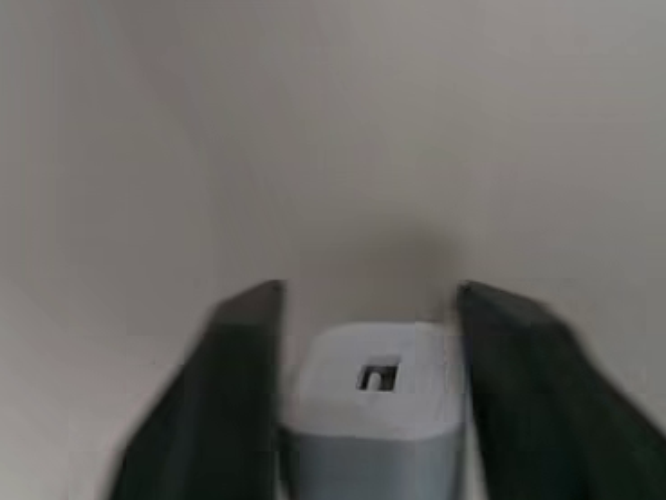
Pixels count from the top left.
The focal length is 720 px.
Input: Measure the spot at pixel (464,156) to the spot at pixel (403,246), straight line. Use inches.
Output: approximately 0.6 in
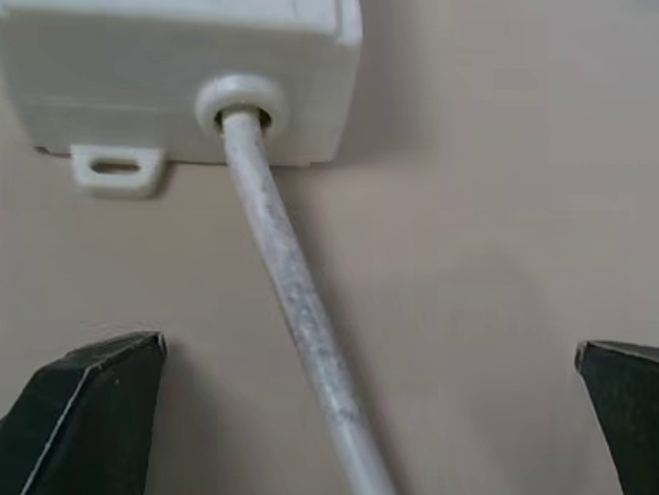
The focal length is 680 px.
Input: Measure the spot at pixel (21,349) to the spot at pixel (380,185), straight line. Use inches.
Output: approximately 2.7 in
